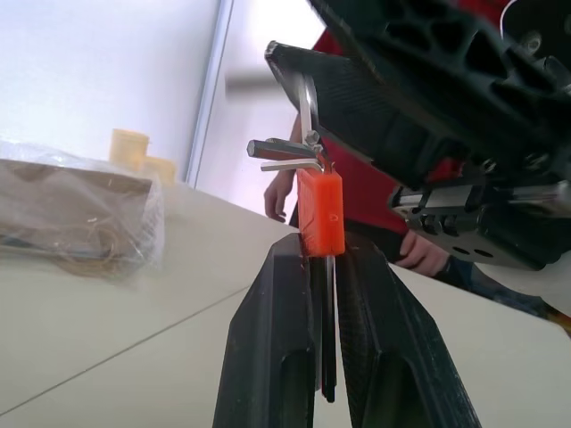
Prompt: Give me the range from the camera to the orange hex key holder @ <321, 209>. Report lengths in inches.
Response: 3.1 inches

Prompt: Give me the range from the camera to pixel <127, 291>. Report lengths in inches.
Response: 12.6 inches

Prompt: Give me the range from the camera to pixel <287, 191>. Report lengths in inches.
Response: 32.1 inches

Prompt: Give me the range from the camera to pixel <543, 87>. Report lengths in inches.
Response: 3.1 inches

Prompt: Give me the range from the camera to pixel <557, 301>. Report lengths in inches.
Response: 4.5 inches

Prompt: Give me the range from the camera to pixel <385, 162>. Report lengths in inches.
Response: 4.7 inches

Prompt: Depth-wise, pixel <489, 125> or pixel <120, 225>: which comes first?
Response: pixel <489, 125>

